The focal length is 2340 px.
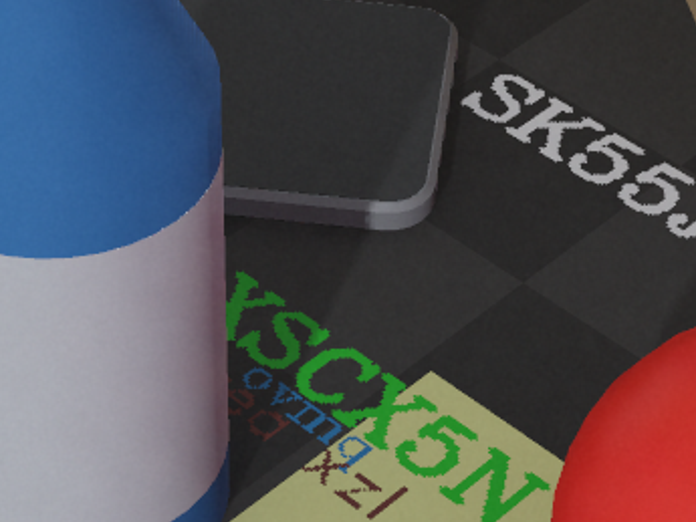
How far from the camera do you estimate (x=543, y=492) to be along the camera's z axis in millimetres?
453

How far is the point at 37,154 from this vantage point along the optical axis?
362mm

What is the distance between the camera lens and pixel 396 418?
0.467 metres

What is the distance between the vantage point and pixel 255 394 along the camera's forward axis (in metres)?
0.471

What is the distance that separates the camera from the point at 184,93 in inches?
14.66

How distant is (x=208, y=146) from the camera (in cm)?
38.1
